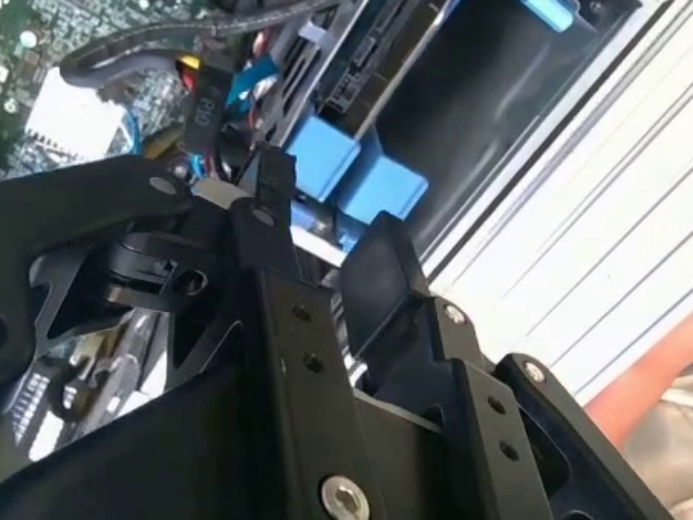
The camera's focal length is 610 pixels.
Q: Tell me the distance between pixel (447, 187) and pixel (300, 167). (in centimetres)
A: 6.2
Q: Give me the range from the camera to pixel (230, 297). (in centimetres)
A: 10.0
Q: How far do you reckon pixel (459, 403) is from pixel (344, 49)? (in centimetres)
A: 14.3
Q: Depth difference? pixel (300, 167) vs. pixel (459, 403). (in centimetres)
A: 11.8
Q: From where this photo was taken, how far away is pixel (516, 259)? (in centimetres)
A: 43.8
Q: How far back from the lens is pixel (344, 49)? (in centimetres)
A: 20.2
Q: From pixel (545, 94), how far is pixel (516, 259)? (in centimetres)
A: 24.0
